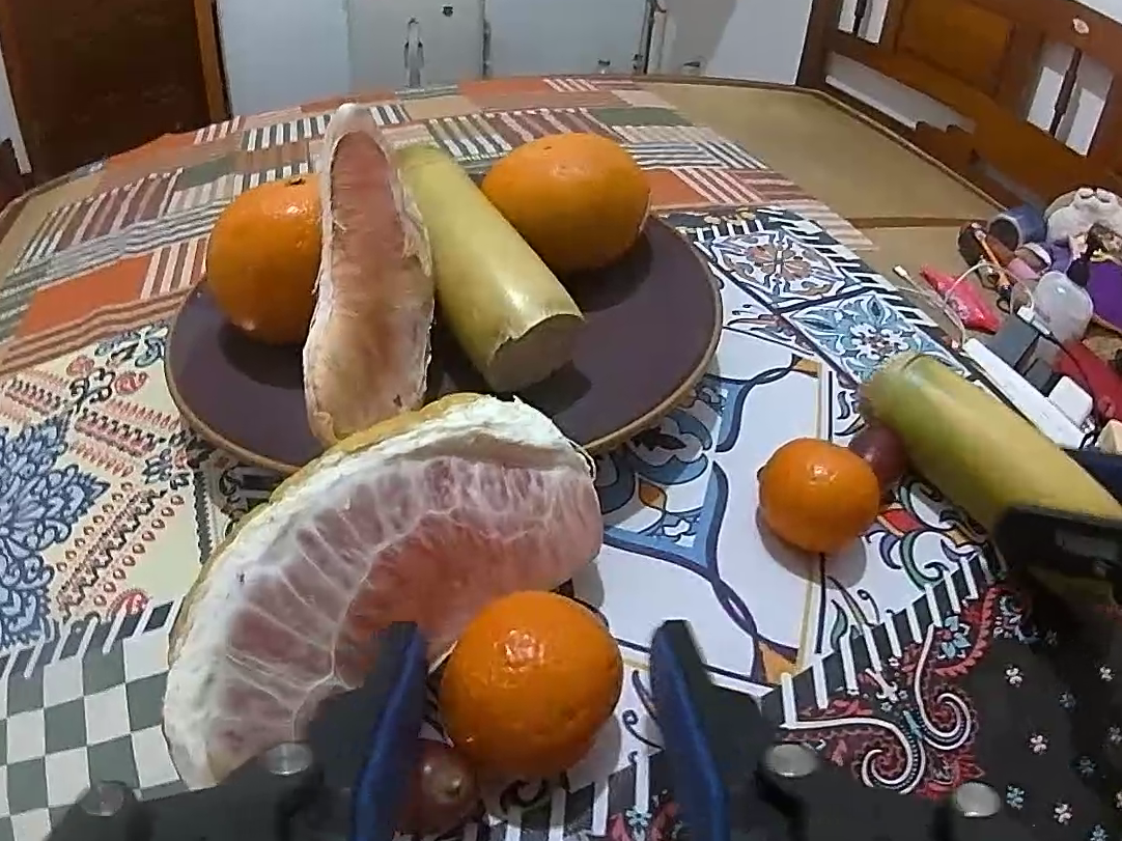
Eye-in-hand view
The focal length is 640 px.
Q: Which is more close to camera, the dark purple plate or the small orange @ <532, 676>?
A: the small orange
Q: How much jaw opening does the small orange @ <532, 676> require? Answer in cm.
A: 3.1 cm
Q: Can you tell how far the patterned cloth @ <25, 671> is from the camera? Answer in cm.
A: 13.0 cm
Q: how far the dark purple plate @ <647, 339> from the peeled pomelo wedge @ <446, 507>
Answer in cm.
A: 10.7 cm
